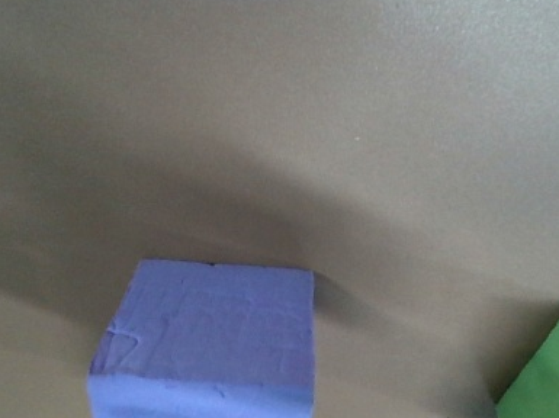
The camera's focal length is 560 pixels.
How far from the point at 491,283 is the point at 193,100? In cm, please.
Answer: 12 centimeters.
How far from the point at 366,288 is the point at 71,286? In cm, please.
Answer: 11 centimeters.
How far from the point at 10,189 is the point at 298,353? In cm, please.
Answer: 11 centimeters.
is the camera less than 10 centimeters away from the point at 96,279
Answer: No.
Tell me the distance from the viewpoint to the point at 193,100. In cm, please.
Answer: 17 centimeters.
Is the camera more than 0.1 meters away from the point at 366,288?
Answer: Yes.
